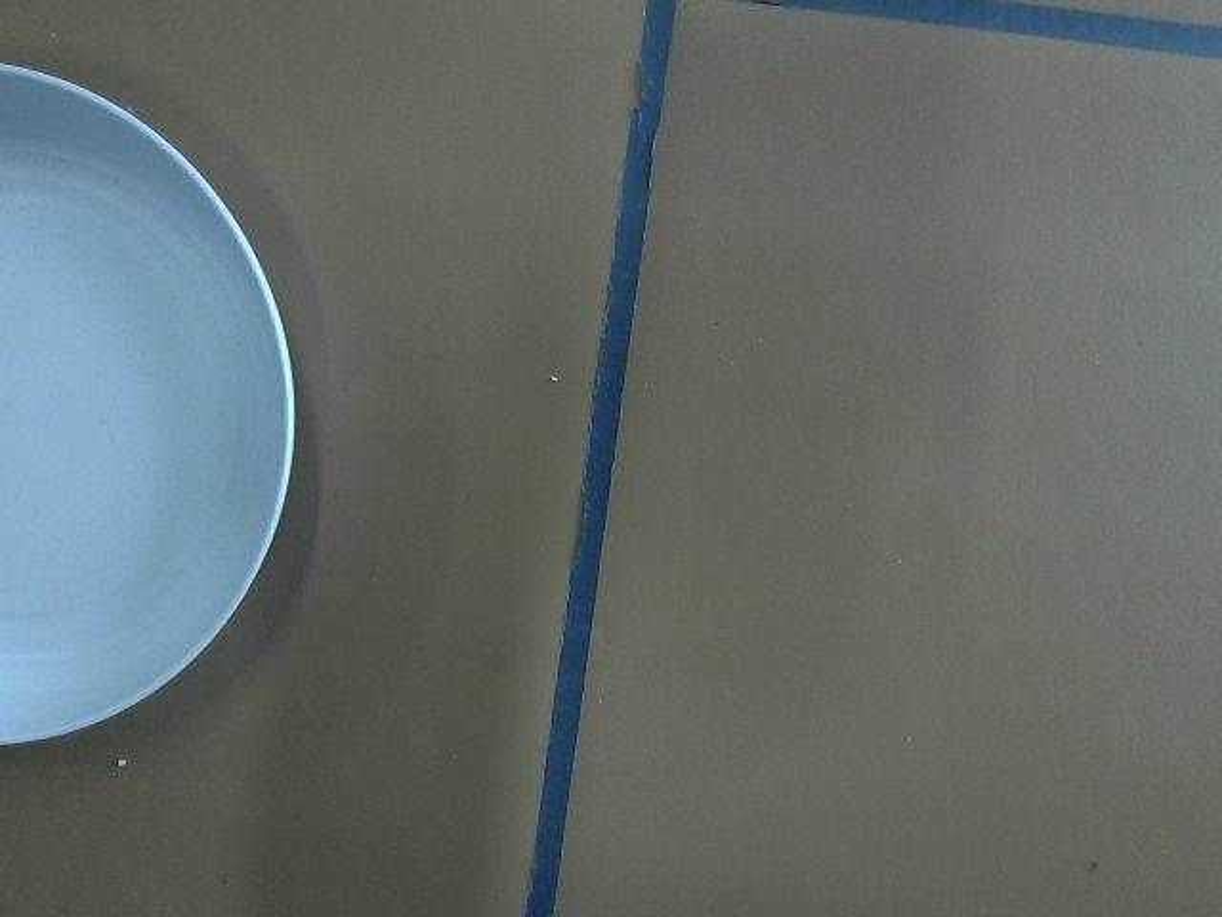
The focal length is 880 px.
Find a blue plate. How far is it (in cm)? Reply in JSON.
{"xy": [117, 404], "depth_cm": 31.2}
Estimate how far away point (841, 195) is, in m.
0.30
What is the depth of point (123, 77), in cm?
31.1
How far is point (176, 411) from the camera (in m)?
0.31
